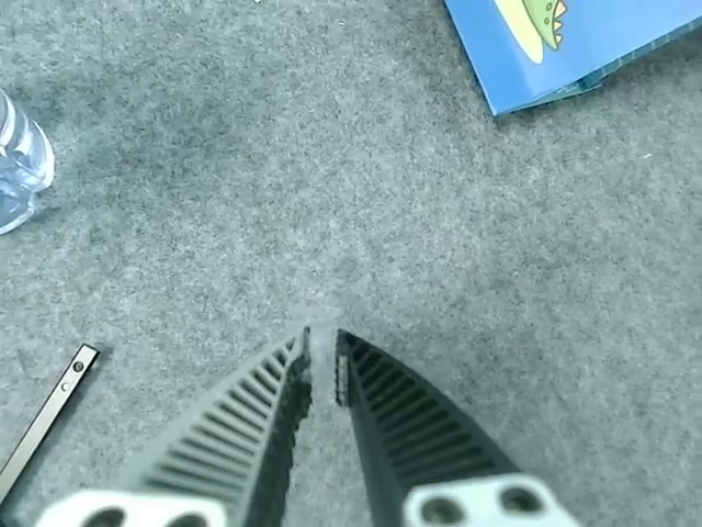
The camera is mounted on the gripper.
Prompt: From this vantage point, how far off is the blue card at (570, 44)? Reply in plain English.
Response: The depth of the blue card at (570, 44) is 8.5 inches.

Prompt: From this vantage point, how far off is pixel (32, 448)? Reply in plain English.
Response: The depth of pixel (32, 448) is 7.6 inches.

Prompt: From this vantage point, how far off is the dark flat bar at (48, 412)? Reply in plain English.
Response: The depth of the dark flat bar at (48, 412) is 7.7 inches.

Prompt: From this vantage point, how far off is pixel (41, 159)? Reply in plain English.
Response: The depth of pixel (41, 159) is 8.1 inches.

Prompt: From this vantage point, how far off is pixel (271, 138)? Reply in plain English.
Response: The depth of pixel (271, 138) is 9.3 inches.

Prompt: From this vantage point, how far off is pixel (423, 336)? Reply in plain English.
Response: The depth of pixel (423, 336) is 9.2 inches.

